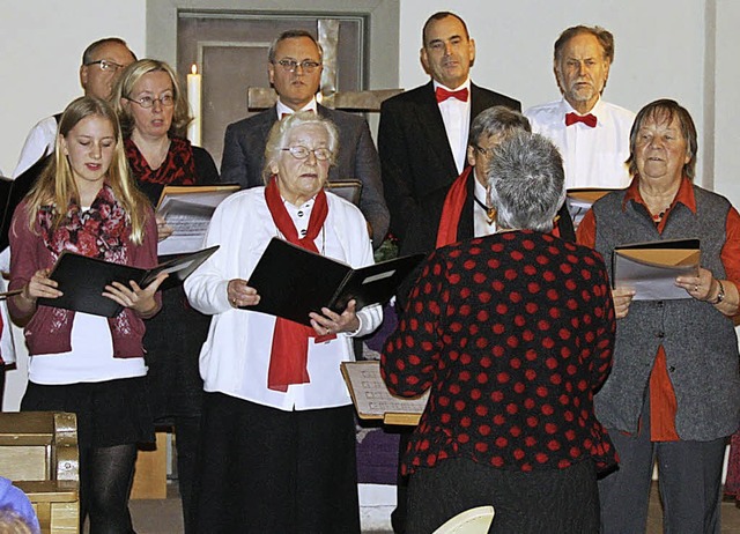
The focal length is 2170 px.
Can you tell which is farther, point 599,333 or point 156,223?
point 156,223

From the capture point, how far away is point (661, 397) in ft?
21.6

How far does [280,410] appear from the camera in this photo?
646cm

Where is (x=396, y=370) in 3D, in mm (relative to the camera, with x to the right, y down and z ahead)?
(61, 244, 5116)

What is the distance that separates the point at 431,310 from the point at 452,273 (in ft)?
0.35

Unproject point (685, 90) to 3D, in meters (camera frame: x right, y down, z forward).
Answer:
(1.61, -0.90, 11.10)

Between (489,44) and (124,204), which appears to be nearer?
(124,204)

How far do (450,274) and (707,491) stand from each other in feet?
6.49

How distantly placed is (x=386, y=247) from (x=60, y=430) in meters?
4.21

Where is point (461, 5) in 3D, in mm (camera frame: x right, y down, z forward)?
(466, -1327, 10994)

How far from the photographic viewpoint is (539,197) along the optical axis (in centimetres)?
509

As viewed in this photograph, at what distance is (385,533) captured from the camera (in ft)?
29.4

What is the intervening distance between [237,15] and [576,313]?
6.44 m

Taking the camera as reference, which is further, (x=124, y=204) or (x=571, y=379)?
(x=124, y=204)

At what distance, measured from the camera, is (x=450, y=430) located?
4991 millimetres

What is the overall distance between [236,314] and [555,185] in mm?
1664

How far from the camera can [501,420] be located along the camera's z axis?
194 inches

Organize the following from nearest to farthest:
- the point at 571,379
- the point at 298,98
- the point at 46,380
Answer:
the point at 571,379, the point at 46,380, the point at 298,98

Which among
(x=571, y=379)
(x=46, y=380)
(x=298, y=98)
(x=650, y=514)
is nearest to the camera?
(x=571, y=379)

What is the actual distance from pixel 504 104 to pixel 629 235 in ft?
6.90

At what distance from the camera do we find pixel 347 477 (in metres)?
6.67

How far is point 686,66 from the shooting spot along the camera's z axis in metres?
11.1

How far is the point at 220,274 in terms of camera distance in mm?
6530
